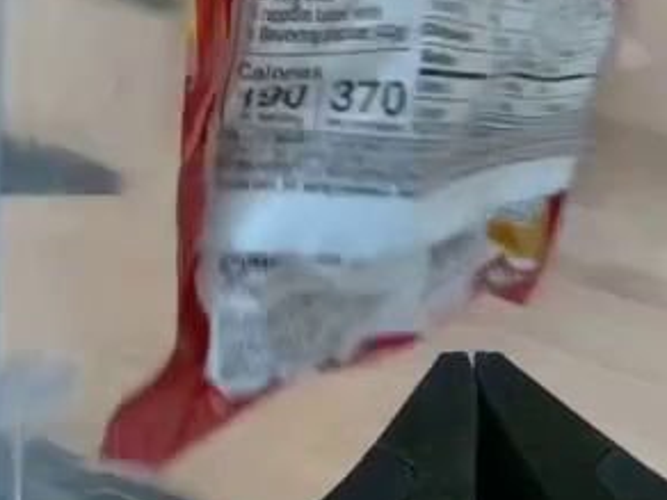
The distance from the camera to point (510,181) is 16.1 cm.
The distance from the camera to point (99,208) is 29.7 cm.
The distance from the camera to point (460,444) is 7.4 cm.
